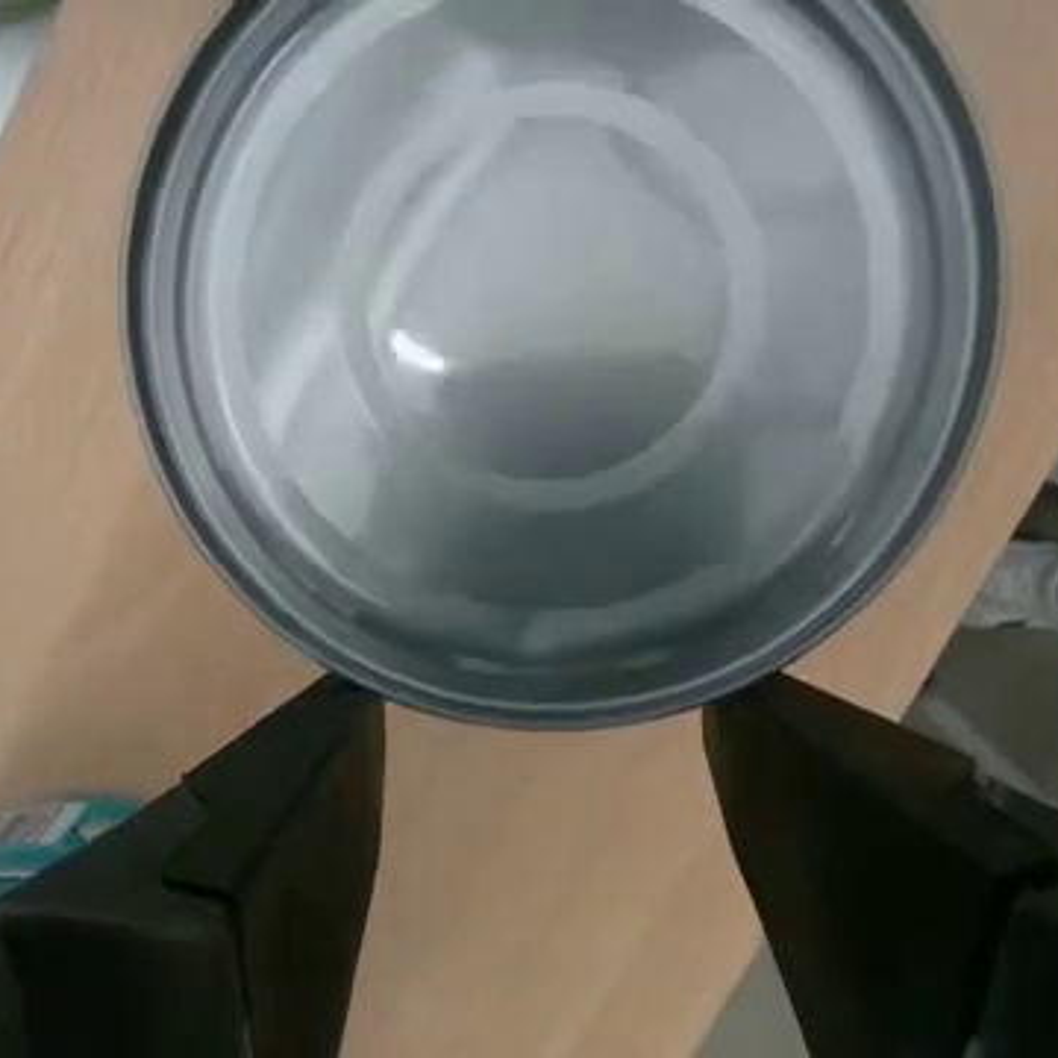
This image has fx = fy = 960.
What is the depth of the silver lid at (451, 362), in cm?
9.0
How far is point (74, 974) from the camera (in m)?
0.039
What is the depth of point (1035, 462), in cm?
17.6
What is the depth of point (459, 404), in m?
0.095
